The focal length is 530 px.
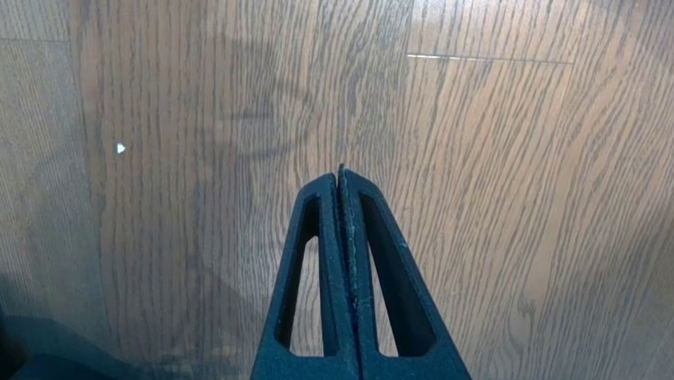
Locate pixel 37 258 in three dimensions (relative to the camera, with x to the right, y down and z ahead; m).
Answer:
(-0.278, 0.063, 0.456)

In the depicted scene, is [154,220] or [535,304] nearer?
[154,220]

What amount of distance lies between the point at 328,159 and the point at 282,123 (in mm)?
49

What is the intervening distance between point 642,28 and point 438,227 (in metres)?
0.218

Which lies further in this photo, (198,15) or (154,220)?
(154,220)

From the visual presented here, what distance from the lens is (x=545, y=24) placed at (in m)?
0.409

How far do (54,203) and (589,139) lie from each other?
0.458 metres

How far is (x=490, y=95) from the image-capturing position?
0.428m

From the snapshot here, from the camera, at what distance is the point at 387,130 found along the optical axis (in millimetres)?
432

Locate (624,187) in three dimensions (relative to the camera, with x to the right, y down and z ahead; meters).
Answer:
(0.246, -0.002, 0.467)

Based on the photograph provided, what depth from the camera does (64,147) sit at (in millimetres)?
418

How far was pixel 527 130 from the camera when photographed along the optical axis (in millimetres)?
441

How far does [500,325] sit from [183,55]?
0.383 m

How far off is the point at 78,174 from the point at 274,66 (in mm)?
192

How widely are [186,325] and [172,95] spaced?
22.6 cm

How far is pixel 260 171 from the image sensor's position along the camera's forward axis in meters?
0.438

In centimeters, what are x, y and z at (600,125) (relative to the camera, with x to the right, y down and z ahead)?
(21.3, -5.3, 44.3)

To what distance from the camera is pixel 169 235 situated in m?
0.455

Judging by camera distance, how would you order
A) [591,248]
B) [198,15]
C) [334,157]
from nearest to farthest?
1. [198,15]
2. [334,157]
3. [591,248]

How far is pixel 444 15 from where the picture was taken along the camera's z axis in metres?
0.400

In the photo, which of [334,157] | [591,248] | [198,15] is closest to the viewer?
[198,15]

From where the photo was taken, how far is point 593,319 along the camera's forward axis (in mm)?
521
